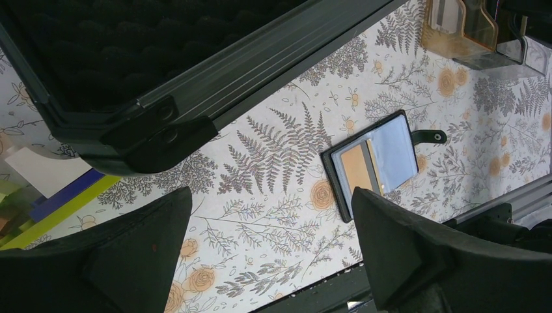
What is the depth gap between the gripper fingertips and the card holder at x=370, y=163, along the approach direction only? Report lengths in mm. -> 158 millimetres
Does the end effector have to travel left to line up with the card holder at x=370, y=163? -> No
